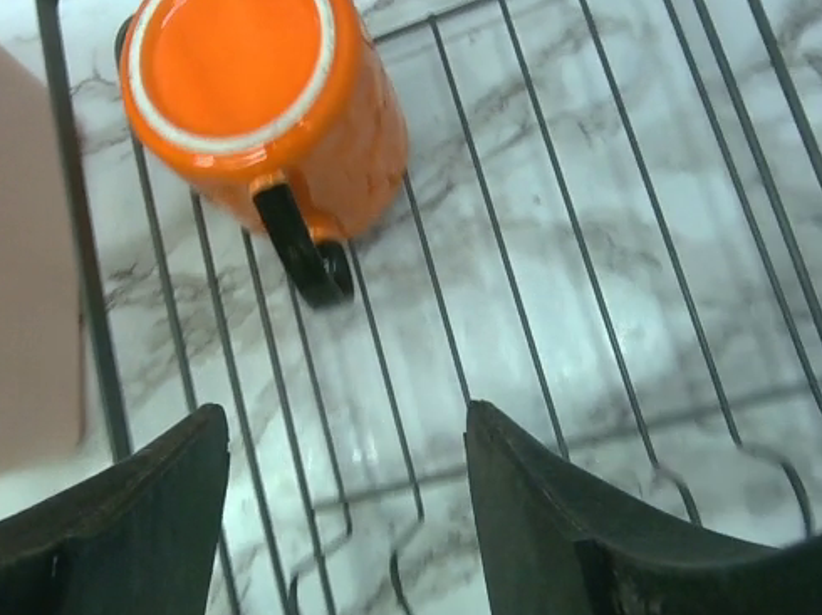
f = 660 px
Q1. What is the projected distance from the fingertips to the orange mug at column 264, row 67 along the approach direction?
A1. 0.113 m.

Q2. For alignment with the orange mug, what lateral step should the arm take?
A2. Left: 0.027 m.

